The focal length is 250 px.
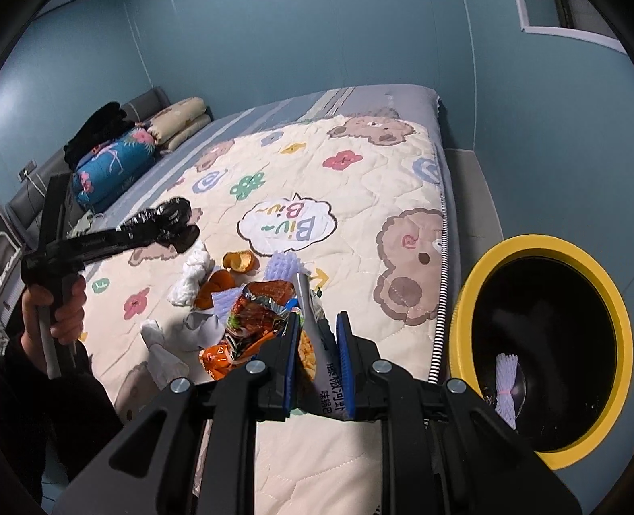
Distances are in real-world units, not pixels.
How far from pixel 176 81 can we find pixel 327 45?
1.45 m

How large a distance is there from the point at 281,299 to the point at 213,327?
11.4cm

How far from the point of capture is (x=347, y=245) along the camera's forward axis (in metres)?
0.34

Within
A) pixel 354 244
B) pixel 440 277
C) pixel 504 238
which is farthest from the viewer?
pixel 504 238

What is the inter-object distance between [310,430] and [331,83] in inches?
70.52

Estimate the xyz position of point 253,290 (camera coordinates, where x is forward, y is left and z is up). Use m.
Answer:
(0.200, 0.053, -0.027)

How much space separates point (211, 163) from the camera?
0.75 meters

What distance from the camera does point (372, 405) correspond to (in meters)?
0.06

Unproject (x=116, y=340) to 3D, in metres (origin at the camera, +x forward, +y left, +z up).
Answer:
(0.324, 0.370, -0.154)

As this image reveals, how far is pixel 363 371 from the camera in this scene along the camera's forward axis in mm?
78

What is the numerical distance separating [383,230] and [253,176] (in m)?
0.39

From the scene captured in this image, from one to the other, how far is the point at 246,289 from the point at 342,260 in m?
0.16

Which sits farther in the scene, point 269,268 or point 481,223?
point 481,223

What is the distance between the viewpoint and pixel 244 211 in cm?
48.1

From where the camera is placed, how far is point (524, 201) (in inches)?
24.62

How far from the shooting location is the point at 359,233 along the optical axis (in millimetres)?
344

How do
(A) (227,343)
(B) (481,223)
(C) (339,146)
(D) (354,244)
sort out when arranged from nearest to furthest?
(A) (227,343)
(D) (354,244)
(C) (339,146)
(B) (481,223)

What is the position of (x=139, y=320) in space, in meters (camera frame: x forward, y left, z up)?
(0.351, 0.320, -0.114)

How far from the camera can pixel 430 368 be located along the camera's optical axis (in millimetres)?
200

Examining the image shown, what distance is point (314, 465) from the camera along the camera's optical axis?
155mm

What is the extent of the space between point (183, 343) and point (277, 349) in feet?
0.93

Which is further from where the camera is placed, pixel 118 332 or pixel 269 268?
pixel 118 332

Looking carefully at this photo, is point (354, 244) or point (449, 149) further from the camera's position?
point (449, 149)
